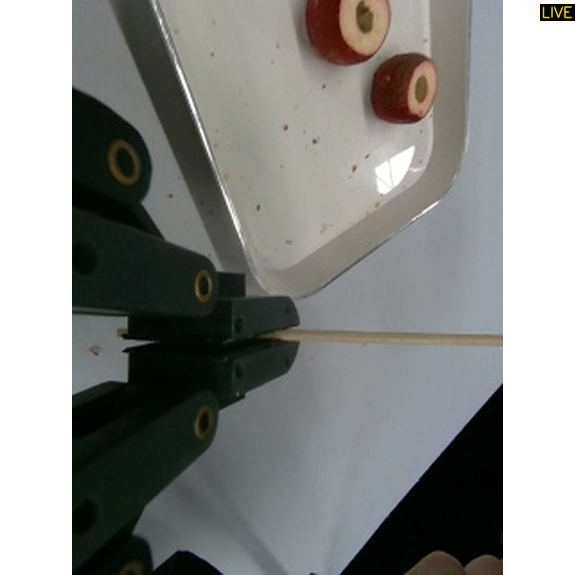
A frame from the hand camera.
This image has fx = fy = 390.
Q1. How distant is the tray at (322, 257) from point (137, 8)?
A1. 12.1 cm

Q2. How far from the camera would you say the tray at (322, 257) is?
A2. 19.5 cm

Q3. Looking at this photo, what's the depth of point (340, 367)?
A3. 25.2 cm

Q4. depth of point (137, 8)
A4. 11.9 cm

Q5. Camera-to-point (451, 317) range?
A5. 32.8 cm

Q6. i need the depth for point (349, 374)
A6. 26.2 cm

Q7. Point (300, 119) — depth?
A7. 16.5 cm

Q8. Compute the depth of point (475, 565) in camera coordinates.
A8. 11.8 cm

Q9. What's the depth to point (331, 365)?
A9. 24.6 cm

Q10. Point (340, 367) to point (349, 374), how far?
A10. 1.4 cm

